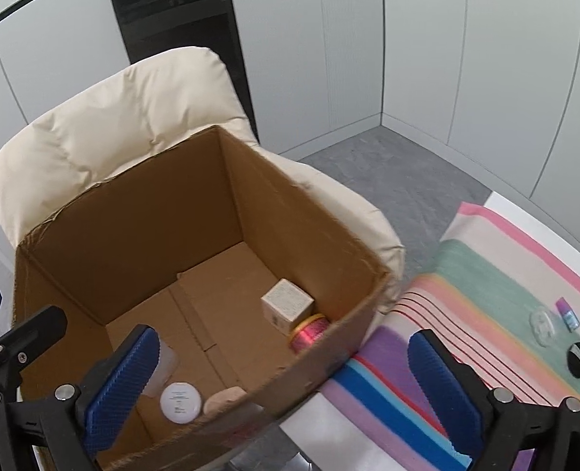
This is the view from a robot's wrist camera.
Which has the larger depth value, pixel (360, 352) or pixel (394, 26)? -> pixel (394, 26)
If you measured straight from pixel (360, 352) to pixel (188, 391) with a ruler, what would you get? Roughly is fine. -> approximately 216 millimetres
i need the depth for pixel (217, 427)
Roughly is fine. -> approximately 162 millimetres
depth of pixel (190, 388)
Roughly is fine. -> approximately 323 millimetres
